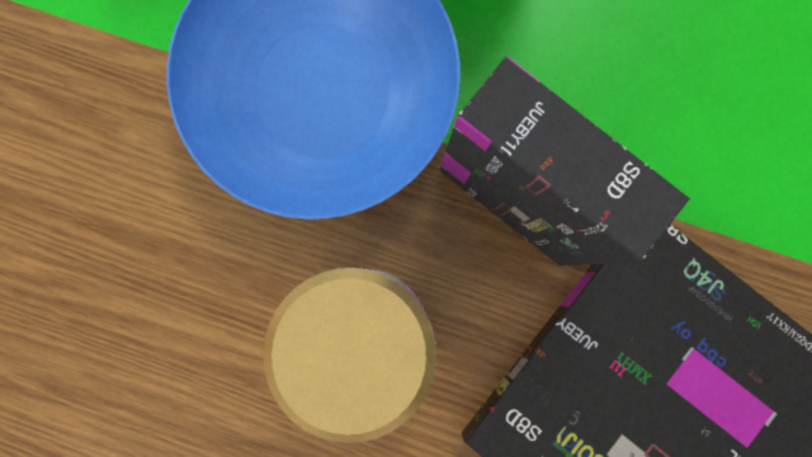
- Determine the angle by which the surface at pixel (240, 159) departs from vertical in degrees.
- About 51°
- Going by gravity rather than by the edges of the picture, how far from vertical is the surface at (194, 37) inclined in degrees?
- About 36°
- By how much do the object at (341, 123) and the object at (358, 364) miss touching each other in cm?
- About 2.7 cm
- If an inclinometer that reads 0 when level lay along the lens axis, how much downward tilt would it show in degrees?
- About 86°
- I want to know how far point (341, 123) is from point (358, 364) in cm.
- About 16.6 cm
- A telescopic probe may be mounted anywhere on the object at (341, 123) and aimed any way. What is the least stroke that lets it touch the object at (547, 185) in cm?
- About 0.5 cm
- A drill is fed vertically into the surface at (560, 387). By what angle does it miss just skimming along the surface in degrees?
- About 90°
